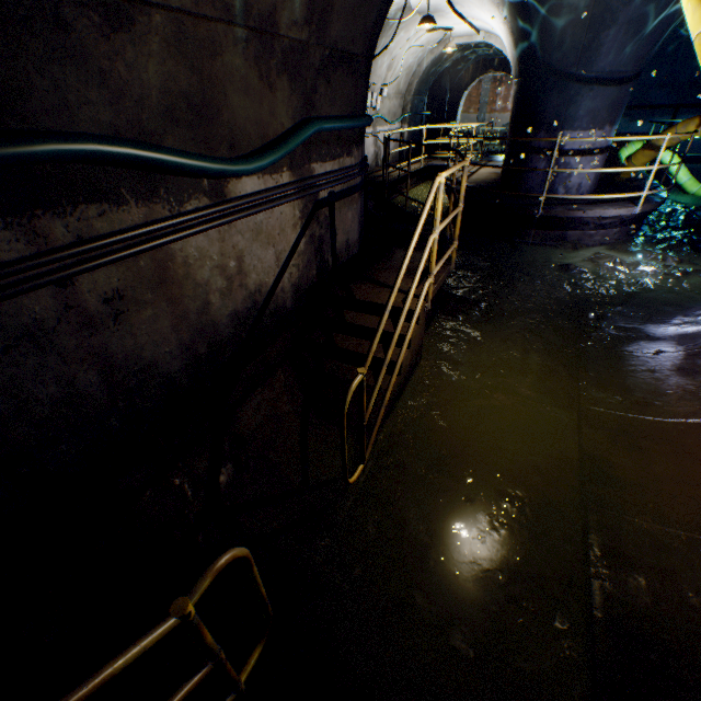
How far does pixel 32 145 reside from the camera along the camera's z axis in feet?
5.14

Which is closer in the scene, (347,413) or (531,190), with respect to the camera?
(347,413)

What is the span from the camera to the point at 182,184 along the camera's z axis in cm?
242

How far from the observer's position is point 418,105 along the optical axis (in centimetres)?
1537

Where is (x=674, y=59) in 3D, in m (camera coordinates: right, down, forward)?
(10.50, -9.44, 11.38)

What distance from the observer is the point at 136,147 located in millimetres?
1966

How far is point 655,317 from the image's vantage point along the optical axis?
196 inches

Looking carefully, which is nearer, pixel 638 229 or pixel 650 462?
pixel 650 462

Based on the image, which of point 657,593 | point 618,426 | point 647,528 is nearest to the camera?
point 657,593

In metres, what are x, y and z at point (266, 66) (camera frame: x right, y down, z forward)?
(-0.66, -2.24, 2.77)

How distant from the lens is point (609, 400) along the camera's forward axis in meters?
3.68

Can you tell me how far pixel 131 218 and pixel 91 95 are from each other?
616mm

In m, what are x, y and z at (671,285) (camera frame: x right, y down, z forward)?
(5.38, -1.09, 5.86)

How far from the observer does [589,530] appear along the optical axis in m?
2.57

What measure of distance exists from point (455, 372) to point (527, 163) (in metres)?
6.47

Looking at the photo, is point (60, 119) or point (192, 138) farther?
point (192, 138)

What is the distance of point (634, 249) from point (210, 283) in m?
8.08

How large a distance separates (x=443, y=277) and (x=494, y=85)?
1340 inches

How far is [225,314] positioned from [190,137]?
4.40 ft

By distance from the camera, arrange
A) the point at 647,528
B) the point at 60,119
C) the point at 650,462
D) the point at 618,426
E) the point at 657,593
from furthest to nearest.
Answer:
the point at 618,426, the point at 650,462, the point at 647,528, the point at 657,593, the point at 60,119

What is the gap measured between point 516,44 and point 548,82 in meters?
1.09

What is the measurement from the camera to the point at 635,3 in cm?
583

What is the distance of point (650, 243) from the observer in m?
7.47
